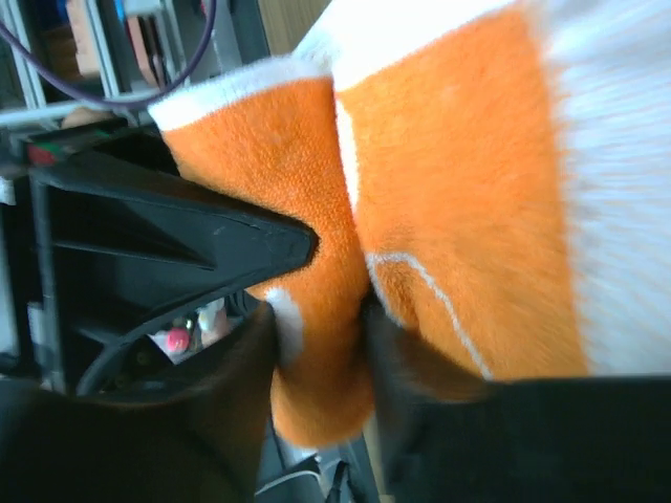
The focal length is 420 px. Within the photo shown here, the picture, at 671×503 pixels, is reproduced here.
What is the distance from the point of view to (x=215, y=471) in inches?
2.80

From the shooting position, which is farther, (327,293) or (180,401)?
(327,293)

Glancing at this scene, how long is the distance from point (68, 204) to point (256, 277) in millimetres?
62

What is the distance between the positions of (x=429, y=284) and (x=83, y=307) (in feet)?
0.407

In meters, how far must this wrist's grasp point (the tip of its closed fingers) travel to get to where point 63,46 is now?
2.278

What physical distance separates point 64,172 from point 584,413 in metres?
0.137

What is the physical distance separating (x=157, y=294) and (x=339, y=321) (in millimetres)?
68

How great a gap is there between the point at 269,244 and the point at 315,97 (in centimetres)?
4.5

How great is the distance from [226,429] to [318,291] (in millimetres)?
58

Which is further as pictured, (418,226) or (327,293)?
(327,293)

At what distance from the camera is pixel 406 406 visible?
6.5 centimetres

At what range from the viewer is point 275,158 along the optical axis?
0.118 metres

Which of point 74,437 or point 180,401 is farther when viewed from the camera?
point 180,401

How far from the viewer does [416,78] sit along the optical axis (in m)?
0.087

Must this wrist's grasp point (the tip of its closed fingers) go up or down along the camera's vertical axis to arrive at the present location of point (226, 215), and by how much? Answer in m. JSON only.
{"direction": "up", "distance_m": 0.031}

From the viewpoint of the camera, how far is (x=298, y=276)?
0.430ft

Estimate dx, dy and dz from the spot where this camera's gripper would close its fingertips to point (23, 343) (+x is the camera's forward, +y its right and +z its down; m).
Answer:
(0.003, -0.112, 0.014)

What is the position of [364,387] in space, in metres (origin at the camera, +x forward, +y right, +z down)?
(0.143, 0.009, 0.046)

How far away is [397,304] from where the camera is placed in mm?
115

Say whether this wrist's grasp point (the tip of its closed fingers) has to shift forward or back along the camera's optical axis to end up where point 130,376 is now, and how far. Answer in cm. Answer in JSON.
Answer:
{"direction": "forward", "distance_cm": 6.2}

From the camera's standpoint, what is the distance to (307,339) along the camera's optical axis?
132 millimetres

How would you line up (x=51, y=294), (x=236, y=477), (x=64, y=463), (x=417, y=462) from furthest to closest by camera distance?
(x=51, y=294) > (x=236, y=477) > (x=417, y=462) > (x=64, y=463)

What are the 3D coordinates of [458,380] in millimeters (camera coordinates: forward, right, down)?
(76, 22, 23)

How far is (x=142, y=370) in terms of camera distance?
0.217 meters

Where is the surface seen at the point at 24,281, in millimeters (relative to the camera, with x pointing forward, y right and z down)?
(144, -110, 9)

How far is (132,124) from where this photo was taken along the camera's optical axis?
163 mm

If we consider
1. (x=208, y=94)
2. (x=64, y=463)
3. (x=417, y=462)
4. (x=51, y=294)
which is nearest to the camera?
(x=64, y=463)
